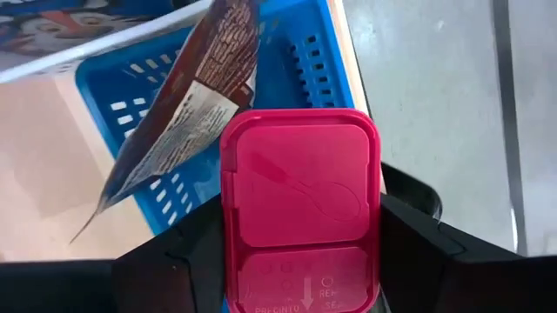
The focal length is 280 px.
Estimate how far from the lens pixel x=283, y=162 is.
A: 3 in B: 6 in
A: 3 in
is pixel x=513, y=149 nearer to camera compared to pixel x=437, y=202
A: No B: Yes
A: No
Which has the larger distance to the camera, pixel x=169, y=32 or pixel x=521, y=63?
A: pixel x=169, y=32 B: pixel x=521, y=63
B: pixel x=521, y=63
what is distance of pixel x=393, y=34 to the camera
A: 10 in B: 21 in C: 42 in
C: 42 in
